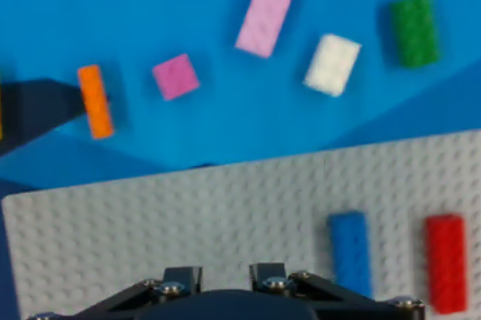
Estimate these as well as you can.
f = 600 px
The way the green brick located at (x=410, y=11) must go, vertically in the frame, to land at the small red Lego block located at (x=444, y=226) is down.
Seen from the camera, the offset of the small red Lego block located at (x=444, y=226) from the blue block located at (x=349, y=222) is 4.7 cm right, 0.3 cm down and 0.4 cm forward.
Centring the green brick located at (x=410, y=11) horizontally in the photo means moving it to the left.
